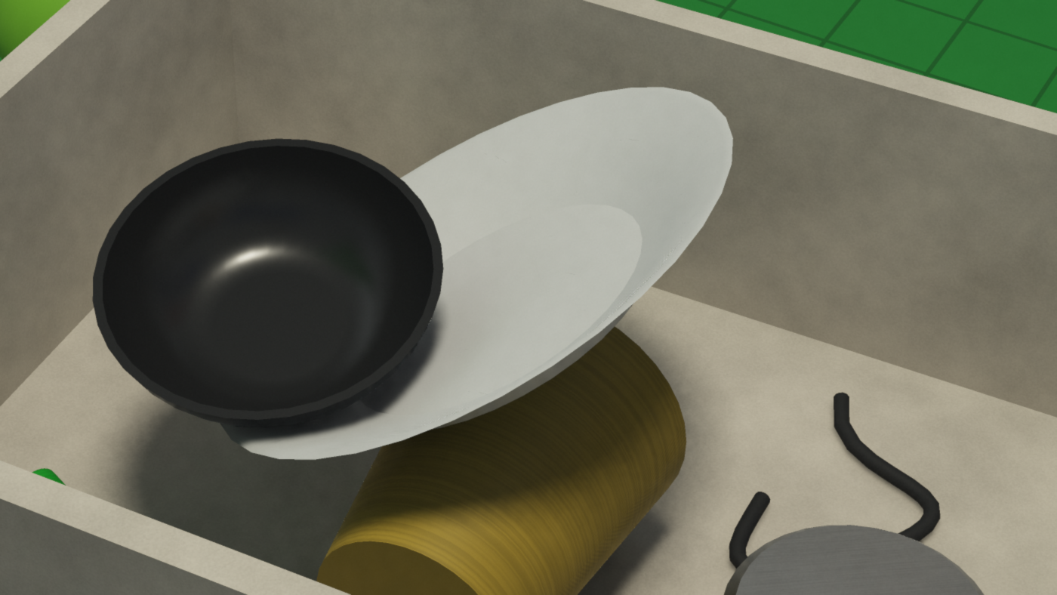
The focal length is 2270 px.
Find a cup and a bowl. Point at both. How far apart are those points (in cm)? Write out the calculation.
Cup: pixel (517, 487), depth ≈ 66.1 cm
Bowl: pixel (268, 282), depth ≈ 72.0 cm
Offset in the image plane ≈ 10.0 cm
Depth offset = 72.0 − 66.1 = 5.9 cm
Distance = √(offset in the image plane² + depth offset²) = √(10.0² + 5.9²) = 11.6 cm
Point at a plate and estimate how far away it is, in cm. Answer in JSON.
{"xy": [534, 256], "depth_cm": 71.4}
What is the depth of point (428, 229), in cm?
69.6
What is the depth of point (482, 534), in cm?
64.9
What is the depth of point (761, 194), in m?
0.801
